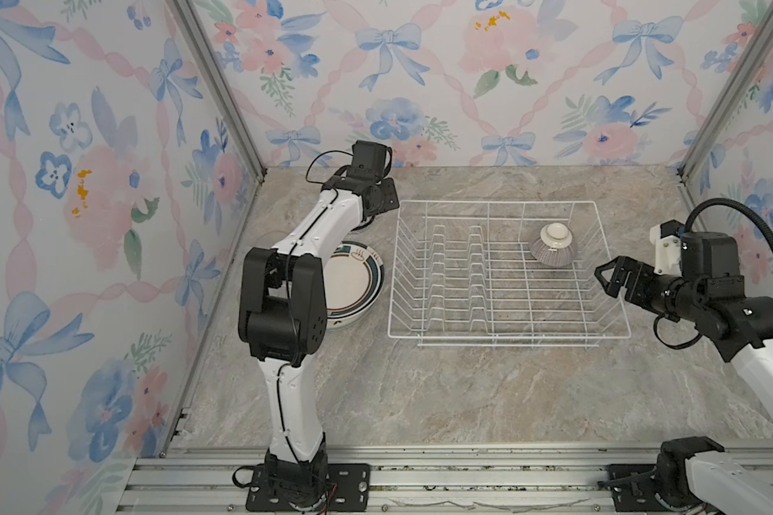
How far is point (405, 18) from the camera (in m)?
0.942
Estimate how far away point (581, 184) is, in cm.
119.6
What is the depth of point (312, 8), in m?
0.917
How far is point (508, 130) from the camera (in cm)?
117.1
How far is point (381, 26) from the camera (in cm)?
94.9
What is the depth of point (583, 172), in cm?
122.2
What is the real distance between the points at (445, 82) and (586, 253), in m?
0.522
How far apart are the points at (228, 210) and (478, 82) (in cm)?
69.6
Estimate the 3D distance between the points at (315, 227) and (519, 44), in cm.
64.1
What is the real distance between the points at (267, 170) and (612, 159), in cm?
95.3
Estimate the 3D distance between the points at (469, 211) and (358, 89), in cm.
40.2
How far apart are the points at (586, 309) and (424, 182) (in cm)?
52.2
